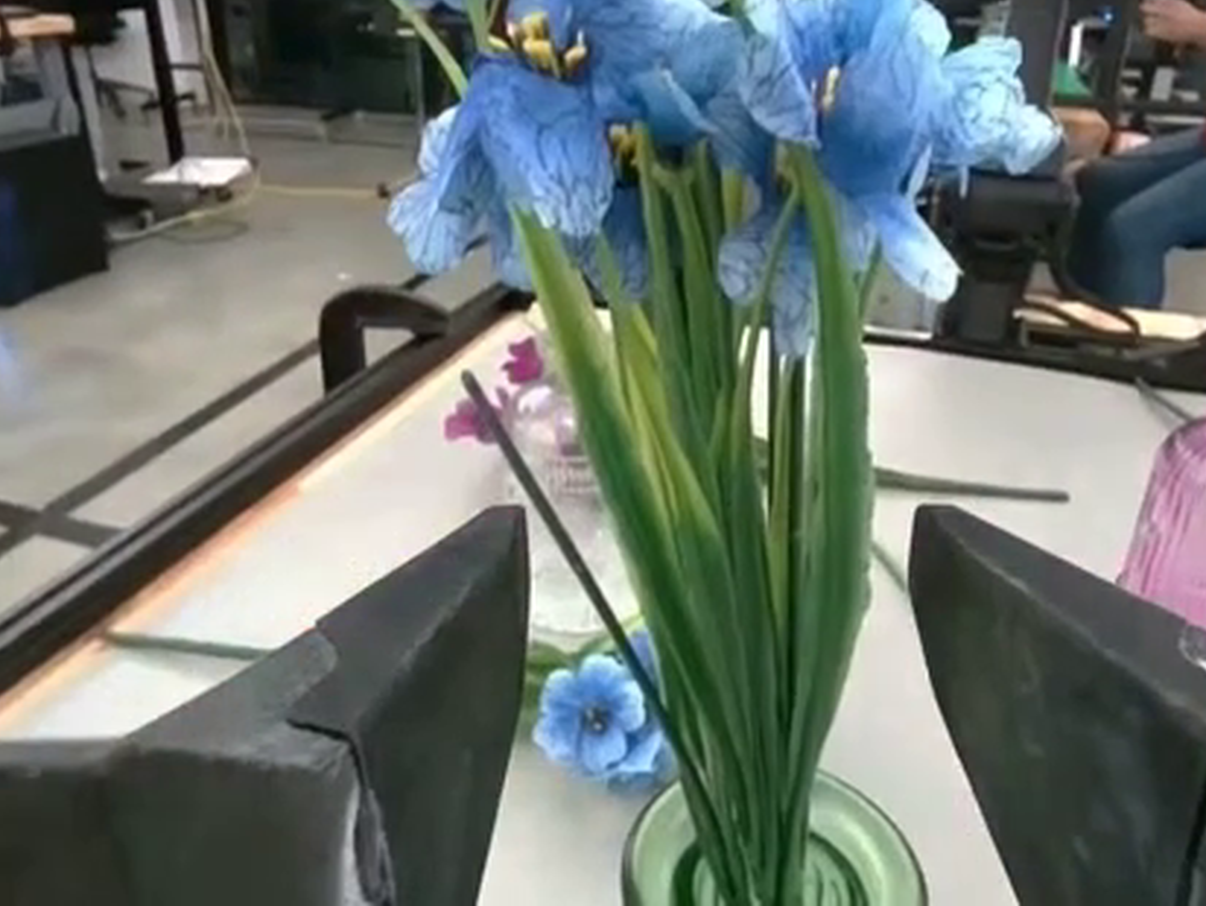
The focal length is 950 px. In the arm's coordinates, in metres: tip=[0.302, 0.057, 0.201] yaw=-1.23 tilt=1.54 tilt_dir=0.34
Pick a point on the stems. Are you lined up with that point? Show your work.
Stems: pixel (713, 527)
Where the gripper would land if lowered straight down: below the image
Error right in the image ≈ 0.001 m
Error up in the image ≈ 0.015 m
Image right, in the arm's axes = (cos(yaw), sin(yaw)) = (cos(-1.23), sin(-1.23)) = (0.334, -0.942)
Image up, in the arm's axes = (-sin(yaw), cos(yaw)) = (0.942, 0.334)
Move = error right · image right + error up · image up = 0.001 · (0.334, -0.942) + 0.015 · (0.942, 0.334) = (0.014, 0.004) m
New position = tip + move = (0.302, 0.057) + (0.014, 0.004) = (0.316, 0.061) m
Length of the move = √(0.014² + 0.004²) = 0.015 m
Lined up (within 0.02 m)? 0.015 < 0.02, so yes
